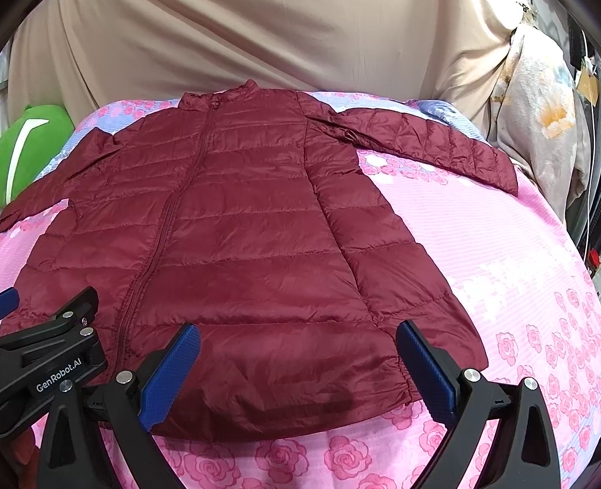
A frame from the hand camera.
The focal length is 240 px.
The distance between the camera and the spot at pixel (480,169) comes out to 38cm.
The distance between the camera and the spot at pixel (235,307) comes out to 15cm.
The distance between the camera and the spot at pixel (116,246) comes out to 20cm.
